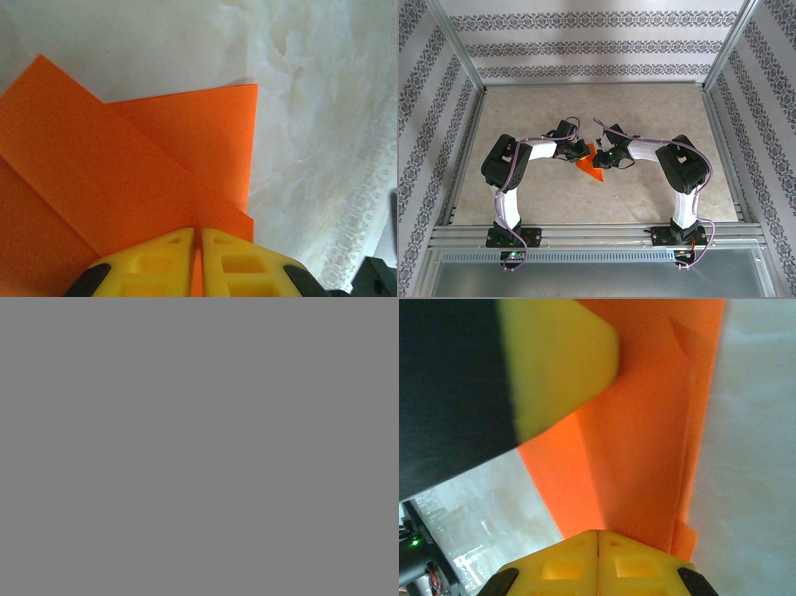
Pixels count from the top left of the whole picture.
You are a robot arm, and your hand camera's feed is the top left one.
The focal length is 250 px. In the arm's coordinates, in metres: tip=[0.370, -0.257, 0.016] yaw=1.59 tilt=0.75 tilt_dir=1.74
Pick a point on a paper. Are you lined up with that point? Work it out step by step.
Paper: pixel (125, 174)
Where the gripper would land, going straight down: (193, 237)
Gap right in the picture ~ -0.025 m
Gap up in the picture ~ 0.034 m
Picture right, in the arm's axes = (cos(yaw), sin(yaw)) = (cos(1.59), sin(1.59)) = (-0.019, 1.000)
Picture up, in the arm's axes = (-sin(yaw), cos(yaw)) = (-1.000, -0.019)
Move = gap right * picture right + gap up * picture up = -0.025 * (-0.019, 1.000) + 0.034 * (-1.000, -0.019) = (-0.034, -0.026) m
New position = tip + move = (0.370, -0.257) + (-0.034, -0.026) = (0.336, -0.283) m
Length of the move = sqrt((-0.034)**2 + (-0.026)**2) = 0.043 m
Lined up (within 0.02 m)? 0.043 >= 0.02, so no
